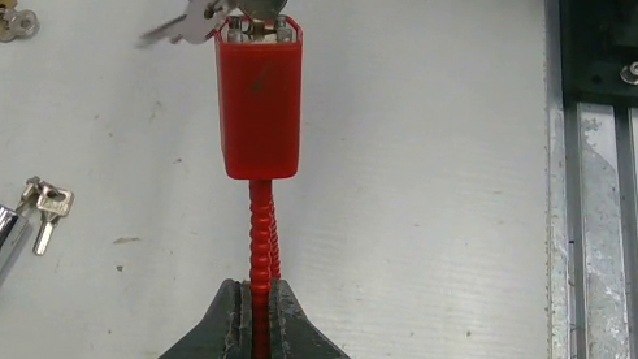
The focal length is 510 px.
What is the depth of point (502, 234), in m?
0.281
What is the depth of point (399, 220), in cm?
28.6
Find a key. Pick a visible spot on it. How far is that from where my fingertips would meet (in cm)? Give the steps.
Where the fingertips would meet: pixel (262, 293), depth ≈ 14.9 cm
Key: pixel (55, 200), depth ≈ 29.8 cm
Ahead = object depth - fingertip depth = 29.8 - 14.9 = 14.9 cm
Right of the fingertips ≈ -12.1 cm
Down from the fingertips ≈ -3.6 cm
Straight-line distance = √(ahead² + right² + down²) = √(14.9² + (-12.1)² + (-3.6)²) = 19.5 cm
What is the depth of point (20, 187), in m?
0.306
